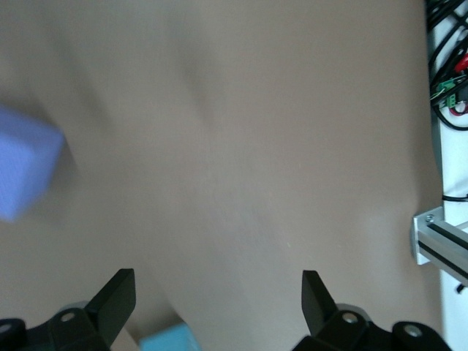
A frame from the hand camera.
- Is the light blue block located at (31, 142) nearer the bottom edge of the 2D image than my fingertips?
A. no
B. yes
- A. no
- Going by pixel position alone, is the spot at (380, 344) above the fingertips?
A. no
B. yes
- A. no
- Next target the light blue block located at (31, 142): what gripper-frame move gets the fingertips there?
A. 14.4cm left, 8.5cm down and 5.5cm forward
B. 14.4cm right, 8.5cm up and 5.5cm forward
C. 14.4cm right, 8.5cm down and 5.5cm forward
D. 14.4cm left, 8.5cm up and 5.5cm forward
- D. 14.4cm left, 8.5cm up and 5.5cm forward
